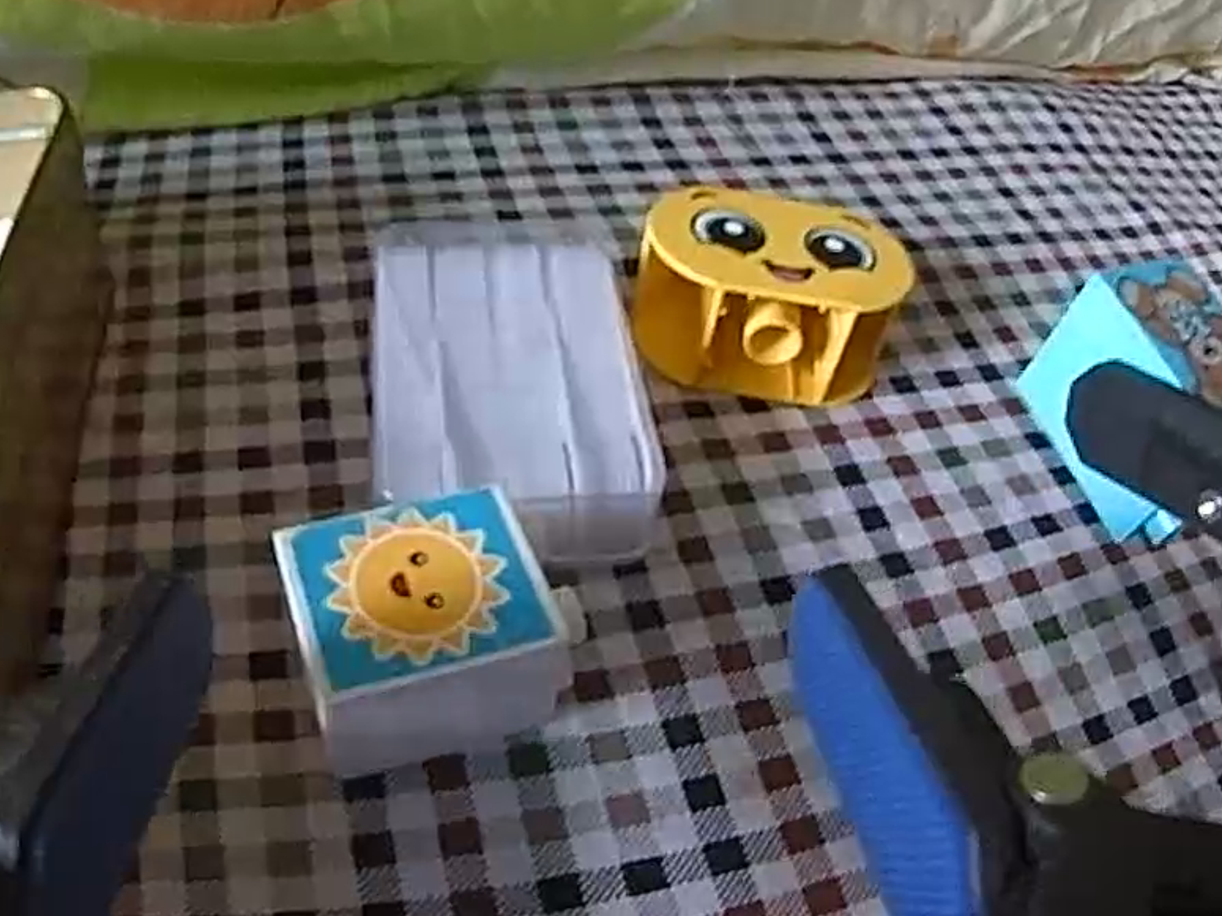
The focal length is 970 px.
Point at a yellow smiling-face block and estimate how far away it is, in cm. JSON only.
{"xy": [767, 300], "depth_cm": 20.3}
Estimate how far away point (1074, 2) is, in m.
0.31
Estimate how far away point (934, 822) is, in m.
0.07
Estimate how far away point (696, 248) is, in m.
0.20
